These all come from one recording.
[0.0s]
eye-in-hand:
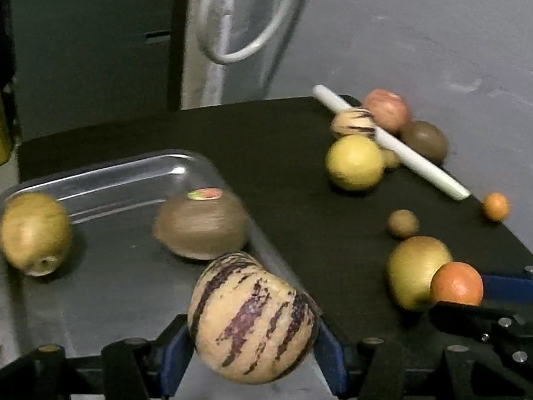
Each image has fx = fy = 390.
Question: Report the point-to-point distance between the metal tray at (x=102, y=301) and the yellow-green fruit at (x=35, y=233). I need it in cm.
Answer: 6.7 centimetres or so.

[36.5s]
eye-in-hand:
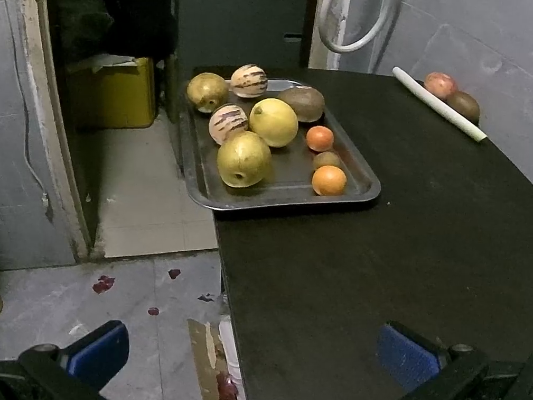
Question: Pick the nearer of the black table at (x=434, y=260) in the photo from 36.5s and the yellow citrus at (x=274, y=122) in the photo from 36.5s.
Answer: The black table, I think.

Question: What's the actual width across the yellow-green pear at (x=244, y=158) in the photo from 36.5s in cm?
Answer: It measures about 5.4 centimetres.

